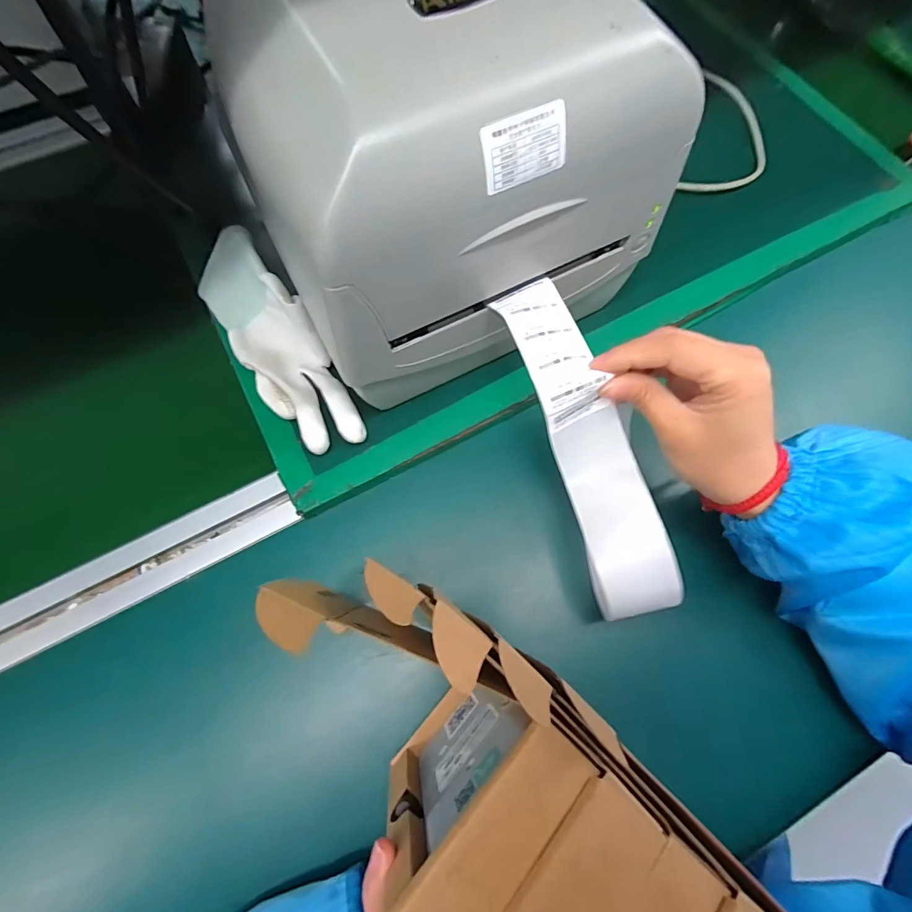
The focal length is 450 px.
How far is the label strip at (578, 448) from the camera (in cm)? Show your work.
Edges: (528, 284), (649, 612)
Real span: about 20.1 cm
Span in the image = sqrt((649 - 528)^2 + (612 - 284)^2) = 350 px
Depth = focal length * real span / span in the image = 450 * 20.1 / 350 = 25.8 cm
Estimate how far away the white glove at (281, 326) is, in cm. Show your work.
Edges: (223, 228), (351, 443)
Real span: about 17.7 cm
Span in the image = sqrt((351 - 223)^2 + (443 - 228)^2) = 250 px
Depth = focal length * real span / span in the image = 450 * 17.7 / 250 = 31.9 cm
